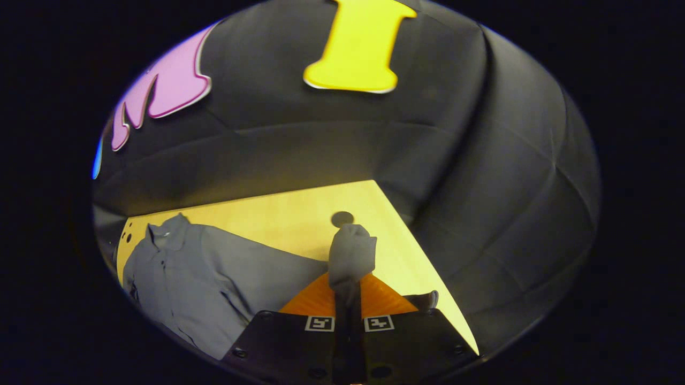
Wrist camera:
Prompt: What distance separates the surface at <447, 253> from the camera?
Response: About 476 millimeters.

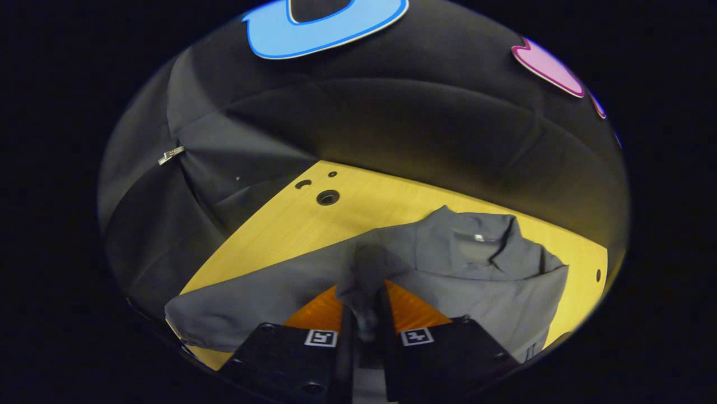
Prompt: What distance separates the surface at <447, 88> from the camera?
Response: About 151 millimeters.

